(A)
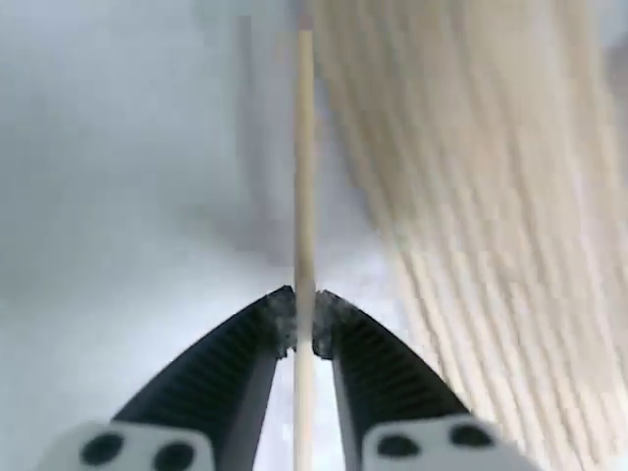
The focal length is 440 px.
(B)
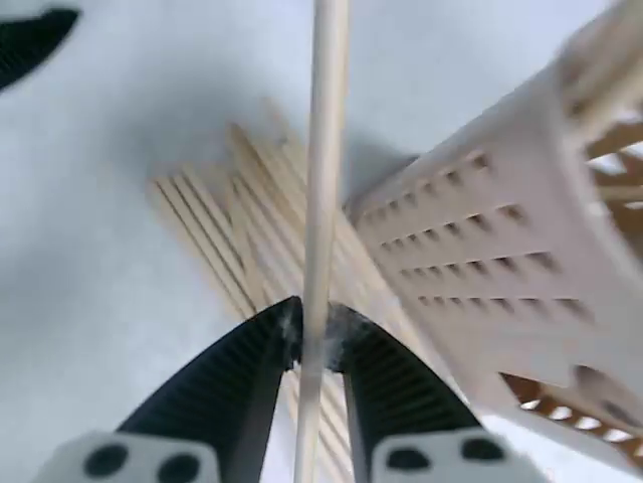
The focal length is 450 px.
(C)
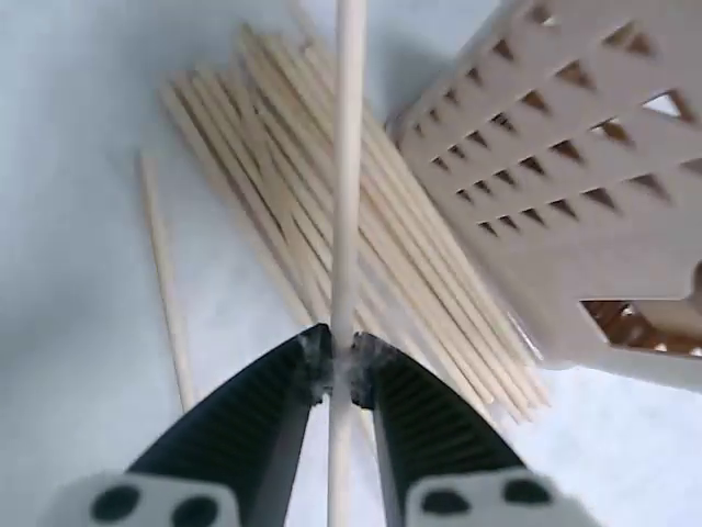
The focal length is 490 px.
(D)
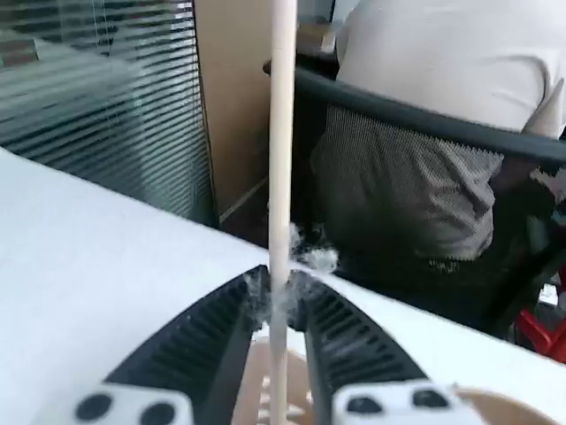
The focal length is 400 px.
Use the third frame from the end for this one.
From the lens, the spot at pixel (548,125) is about 100 millimetres away.
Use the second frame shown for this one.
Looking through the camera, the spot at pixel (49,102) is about 209 millimetres away.
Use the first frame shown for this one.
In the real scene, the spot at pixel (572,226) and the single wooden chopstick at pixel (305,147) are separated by 86 millimetres, point to point.
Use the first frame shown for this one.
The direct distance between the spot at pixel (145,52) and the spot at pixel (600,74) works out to 124 millimetres.
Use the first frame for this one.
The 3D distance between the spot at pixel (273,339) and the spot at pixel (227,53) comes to 76 millimetres.
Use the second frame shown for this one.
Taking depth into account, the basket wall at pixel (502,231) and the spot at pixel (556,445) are 190 millimetres apart.
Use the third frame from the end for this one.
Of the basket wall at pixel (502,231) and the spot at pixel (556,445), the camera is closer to the basket wall at pixel (502,231).
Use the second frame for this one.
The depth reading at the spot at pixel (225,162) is 228 millimetres.
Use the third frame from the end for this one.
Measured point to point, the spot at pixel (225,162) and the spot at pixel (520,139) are 156 millimetres apart.
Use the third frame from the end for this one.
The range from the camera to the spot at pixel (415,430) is 85 millimetres.
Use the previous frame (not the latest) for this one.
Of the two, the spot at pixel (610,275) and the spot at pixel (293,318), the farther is the spot at pixel (293,318).
